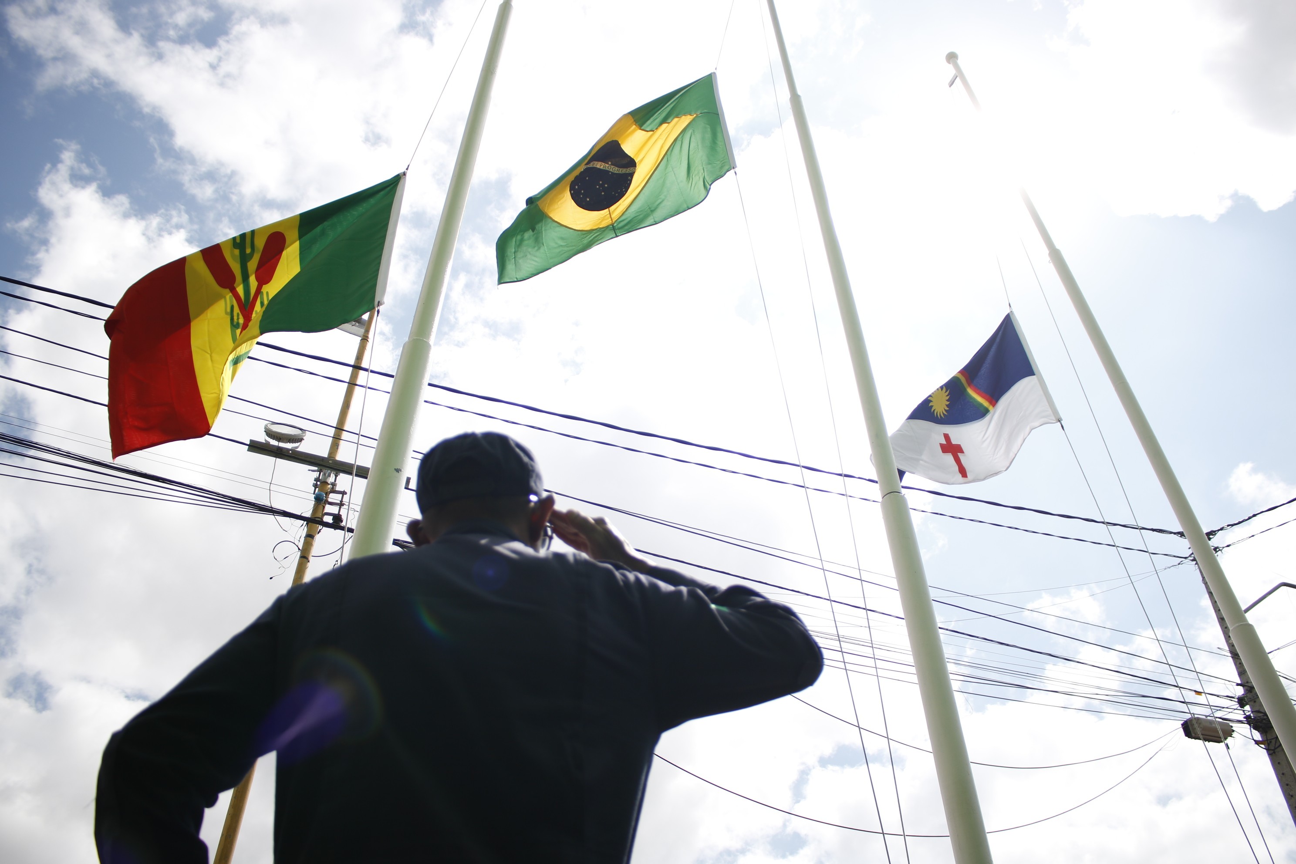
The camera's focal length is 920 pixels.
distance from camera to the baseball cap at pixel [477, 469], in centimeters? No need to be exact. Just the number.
139
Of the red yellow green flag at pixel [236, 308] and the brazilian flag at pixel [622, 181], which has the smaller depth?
red yellow green flag
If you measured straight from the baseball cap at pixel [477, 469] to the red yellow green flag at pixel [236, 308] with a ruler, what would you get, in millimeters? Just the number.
2414
